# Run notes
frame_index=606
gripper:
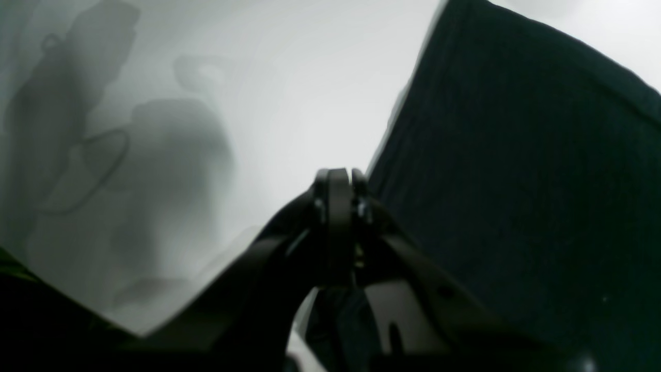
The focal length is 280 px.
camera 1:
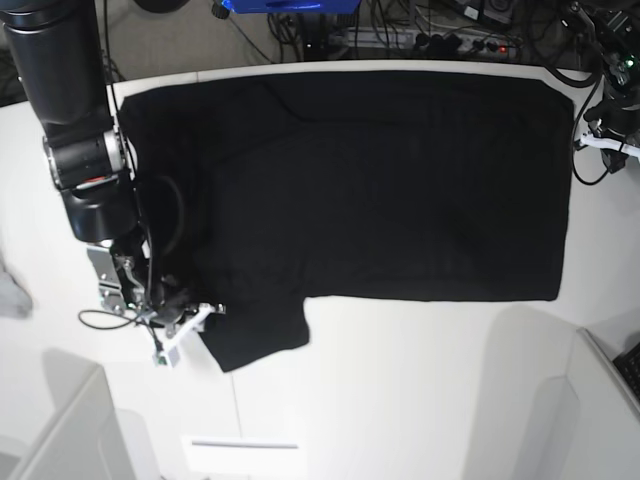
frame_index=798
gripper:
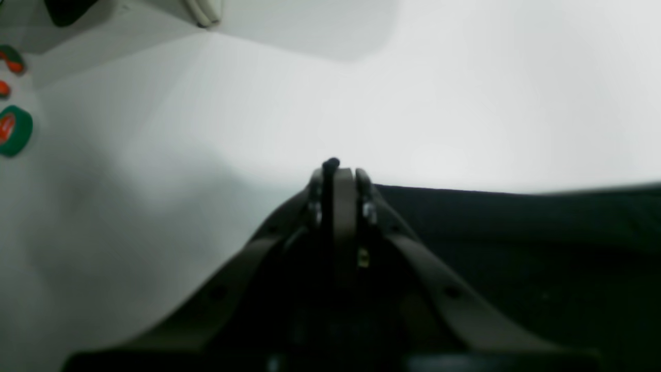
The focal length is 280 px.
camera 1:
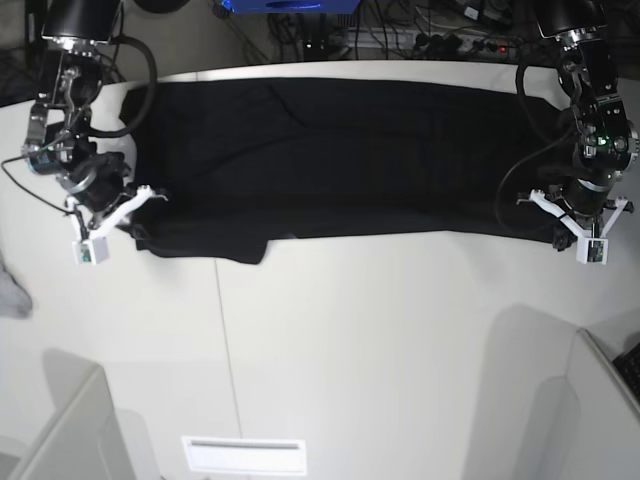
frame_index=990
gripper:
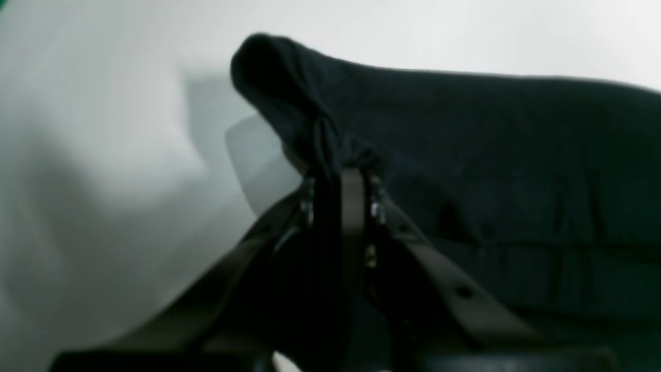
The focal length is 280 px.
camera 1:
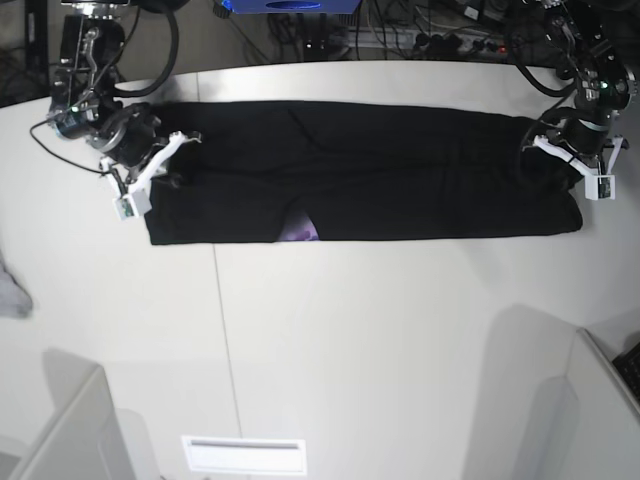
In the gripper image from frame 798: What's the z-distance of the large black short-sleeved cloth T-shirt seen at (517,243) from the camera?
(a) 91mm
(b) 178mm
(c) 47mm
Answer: (b)
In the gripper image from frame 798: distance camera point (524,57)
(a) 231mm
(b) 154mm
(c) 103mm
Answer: (a)
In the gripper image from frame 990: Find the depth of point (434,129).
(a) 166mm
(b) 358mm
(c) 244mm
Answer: (a)
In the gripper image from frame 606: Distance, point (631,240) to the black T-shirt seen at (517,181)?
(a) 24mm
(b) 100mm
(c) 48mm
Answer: (b)
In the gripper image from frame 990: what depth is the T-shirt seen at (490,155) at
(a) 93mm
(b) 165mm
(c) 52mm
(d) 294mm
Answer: (b)
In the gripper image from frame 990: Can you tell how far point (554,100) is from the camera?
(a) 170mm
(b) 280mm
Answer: (a)
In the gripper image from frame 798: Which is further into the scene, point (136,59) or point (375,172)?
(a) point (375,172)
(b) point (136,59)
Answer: (b)
